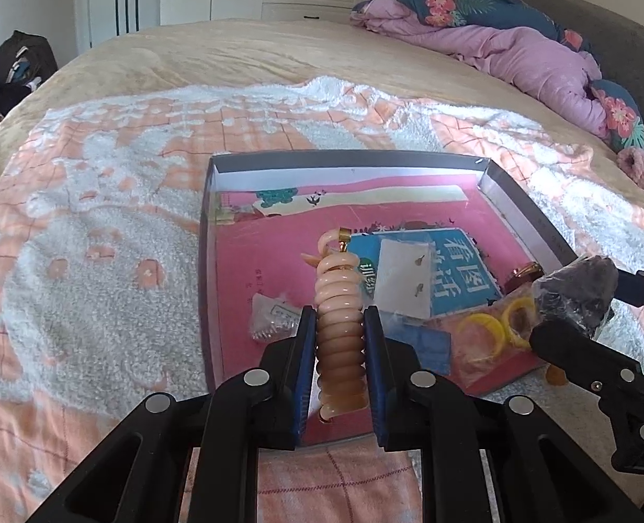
Input: What is the true 3D distance from the spot at pixel x=183, y=186 to the shallow box at x=521, y=209 in m? Answer in JSON.
Output: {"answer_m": 0.343}
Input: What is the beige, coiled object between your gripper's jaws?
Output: It looks like a spiral coil of plastic tubing or cord with a metal fitting at its top end.
Input: The shallow box at x=521, y=209 vs the spot at pixel x=538, y=23: is the first one nearer the camera? Answer in JSON.
Output: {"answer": true}
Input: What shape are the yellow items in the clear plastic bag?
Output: Round rings
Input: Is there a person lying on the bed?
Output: No, nobody is visible.
Input: How much further from the lens than the spot at pixel x=279, y=464 is the spot at pixel x=88, y=299 in m? Answer in JSON.
Output: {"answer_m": 0.044}
